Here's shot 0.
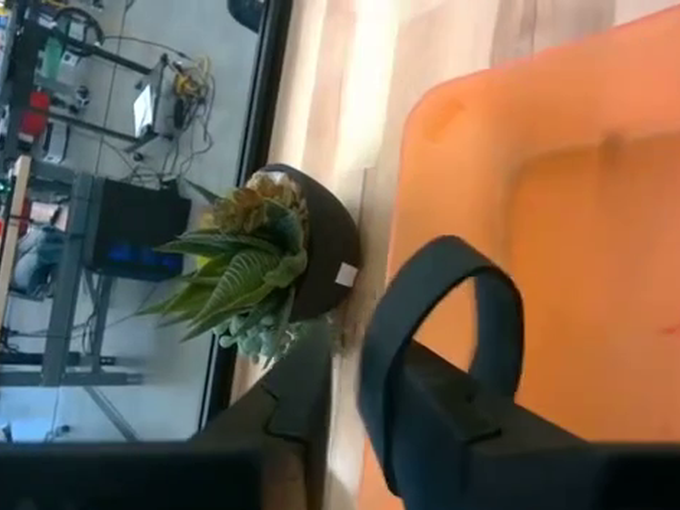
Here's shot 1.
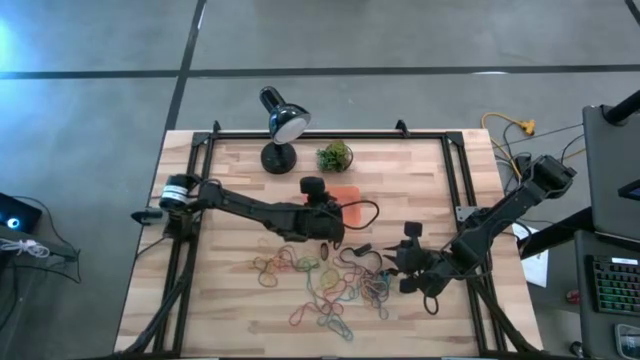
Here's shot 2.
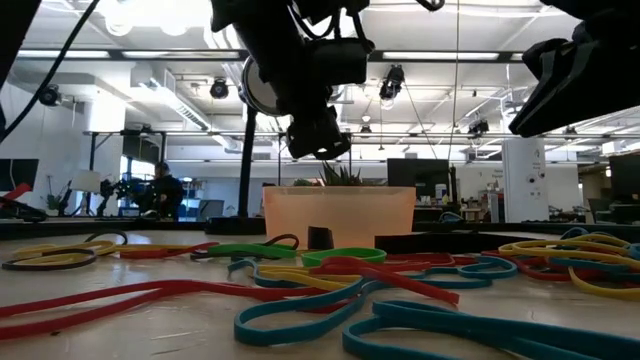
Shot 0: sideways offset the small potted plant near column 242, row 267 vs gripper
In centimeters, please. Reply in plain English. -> I'd say 4.4 centimetres to the left.
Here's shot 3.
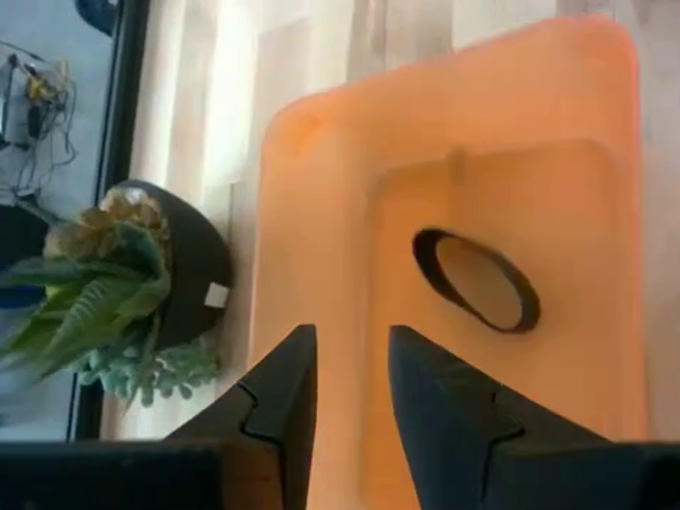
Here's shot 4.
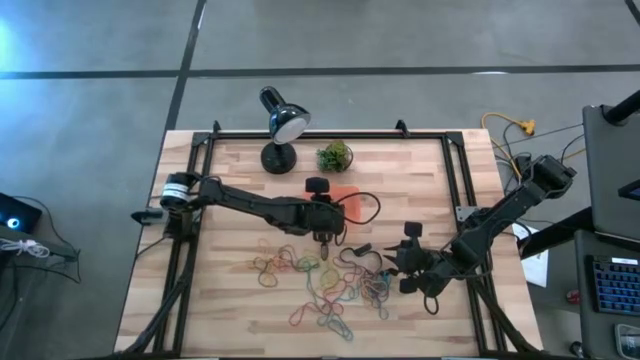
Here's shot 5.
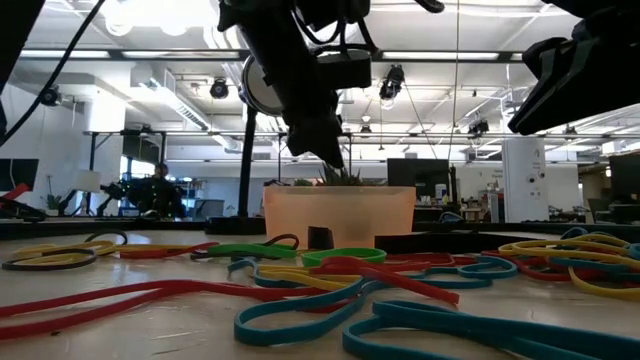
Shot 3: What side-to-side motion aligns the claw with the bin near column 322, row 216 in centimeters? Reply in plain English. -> Close to 0.6 centimetres to the left.
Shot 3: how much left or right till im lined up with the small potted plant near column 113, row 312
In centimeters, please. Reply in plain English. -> Close to 9.9 centimetres to the left.
